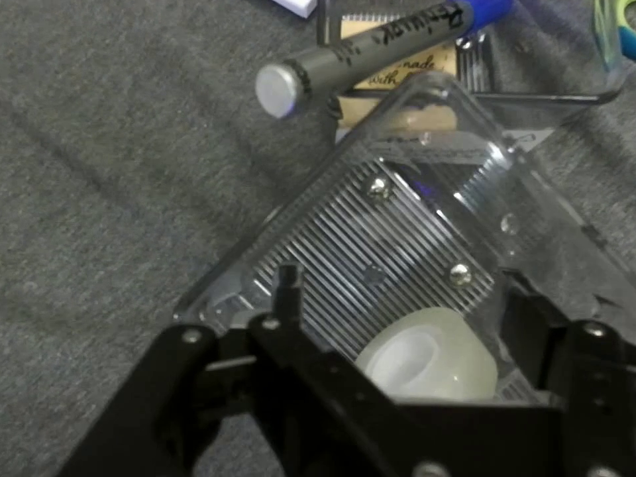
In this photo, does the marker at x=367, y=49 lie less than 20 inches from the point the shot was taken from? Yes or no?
yes

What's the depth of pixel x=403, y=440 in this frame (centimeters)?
7.5 centimeters

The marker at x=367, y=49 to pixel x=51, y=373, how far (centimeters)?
17.7 centimeters

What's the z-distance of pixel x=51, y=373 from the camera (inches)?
7.8 inches

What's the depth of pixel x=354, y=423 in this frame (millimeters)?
81 millimeters

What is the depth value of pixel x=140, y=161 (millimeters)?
226 millimeters

